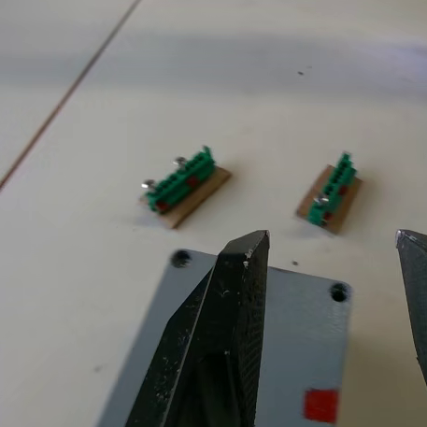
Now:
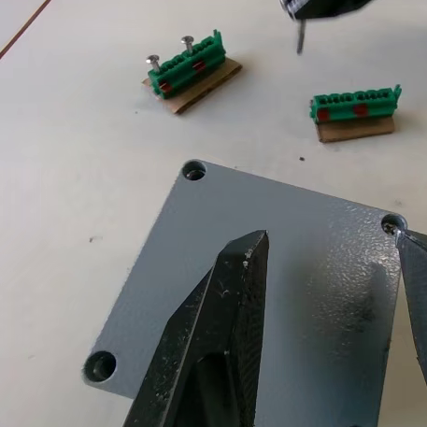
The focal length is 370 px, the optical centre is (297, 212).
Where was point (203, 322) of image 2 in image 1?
on the gripper
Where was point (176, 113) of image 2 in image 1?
[172, 228]
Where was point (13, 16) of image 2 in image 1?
[15, 145]
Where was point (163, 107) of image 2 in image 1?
[159, 223]
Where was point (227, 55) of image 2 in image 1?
[217, 164]
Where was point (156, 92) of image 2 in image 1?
[153, 209]
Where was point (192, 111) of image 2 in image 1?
[187, 223]
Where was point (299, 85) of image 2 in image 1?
[286, 187]
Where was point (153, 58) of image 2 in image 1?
[149, 182]
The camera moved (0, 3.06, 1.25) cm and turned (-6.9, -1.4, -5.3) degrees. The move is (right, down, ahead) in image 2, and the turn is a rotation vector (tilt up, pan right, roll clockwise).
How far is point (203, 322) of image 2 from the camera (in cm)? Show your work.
In image 1: it moves with the camera, so can't triangulate
Estimated depth ≈ 6.2 cm
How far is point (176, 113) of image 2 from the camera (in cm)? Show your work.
In image 1: (172, 228)
Lens distortion: small
Corrected for the turn = (172, 228) rotated by (6.9, 1.4, 5.3) degrees = (183, 172)
Shift in y = 172 − 113 = 59 px
Pixels from centre = 172 − 212 = -40 px
Depth = (focal length × move down − pixels from centre × move ahead) ÷ shift = (370 × 3.06 − (-40) × 1.25) ÷ 59 = (1132.2 − (-50)) ÷ 59 = 1182.2 ÷ 59 = 20.0 cm
